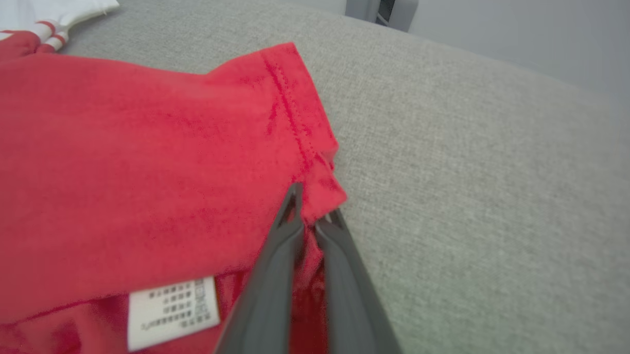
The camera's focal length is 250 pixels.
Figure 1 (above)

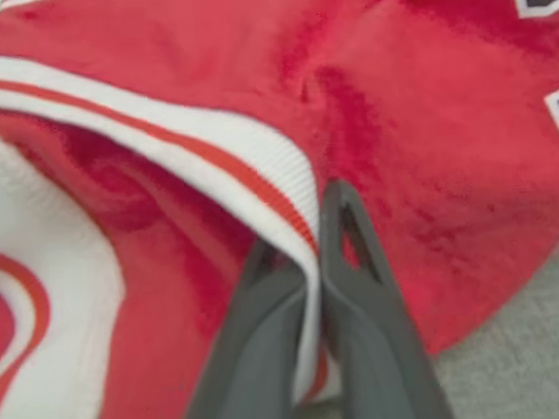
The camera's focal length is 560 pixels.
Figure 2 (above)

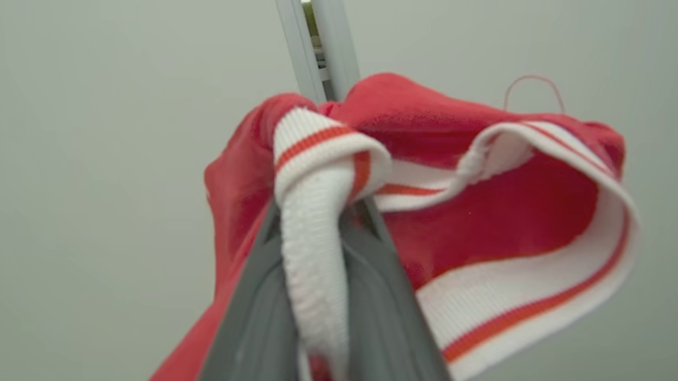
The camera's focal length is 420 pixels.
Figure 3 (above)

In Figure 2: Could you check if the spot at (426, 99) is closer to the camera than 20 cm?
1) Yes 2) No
1
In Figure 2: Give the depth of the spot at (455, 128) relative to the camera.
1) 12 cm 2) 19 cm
1
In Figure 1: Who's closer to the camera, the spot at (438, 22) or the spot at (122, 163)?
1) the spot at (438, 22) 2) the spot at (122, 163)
2
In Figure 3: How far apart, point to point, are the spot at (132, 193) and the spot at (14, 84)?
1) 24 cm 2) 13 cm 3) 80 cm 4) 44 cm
2
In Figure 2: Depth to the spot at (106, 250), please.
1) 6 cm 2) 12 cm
2
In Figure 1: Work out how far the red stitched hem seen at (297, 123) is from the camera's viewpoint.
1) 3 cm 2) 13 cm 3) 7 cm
2
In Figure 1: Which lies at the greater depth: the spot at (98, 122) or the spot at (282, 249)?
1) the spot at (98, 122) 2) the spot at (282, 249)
1
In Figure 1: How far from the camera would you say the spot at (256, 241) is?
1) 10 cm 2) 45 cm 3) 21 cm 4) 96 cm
1
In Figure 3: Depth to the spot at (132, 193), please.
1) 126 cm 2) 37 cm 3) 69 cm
2
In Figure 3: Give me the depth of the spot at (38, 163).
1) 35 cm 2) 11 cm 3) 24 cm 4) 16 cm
1
